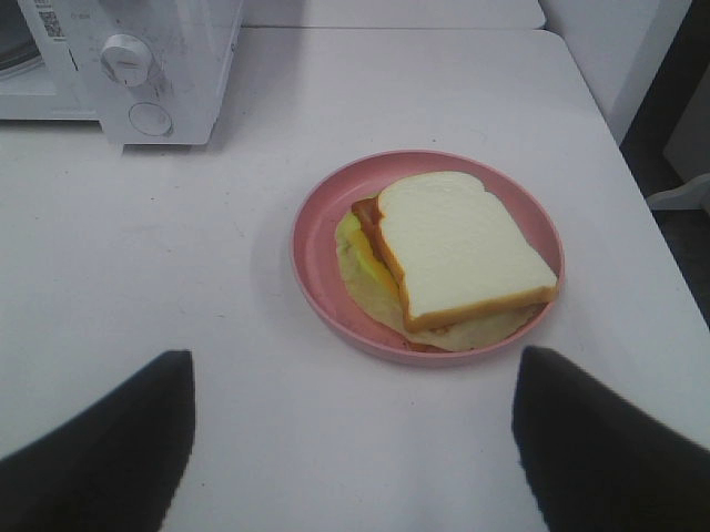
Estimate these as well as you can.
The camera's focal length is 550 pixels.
Query: In this image, is point x=488, y=458 over 20 cm away from the camera? Write 1 for yes and 0 for no.
Result: 1
Query: Depth comparison between point x=608, y=472 and point x=698, y=243: which is farther? Answer in a sentence.
Result: That's point x=698, y=243.
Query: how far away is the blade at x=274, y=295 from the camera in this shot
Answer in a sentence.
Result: No blade in view, so I can't say.
Query: Give me the depth of the pink round plate at x=321, y=276. Tell me briefly.
Result: Roughly 44 cm.
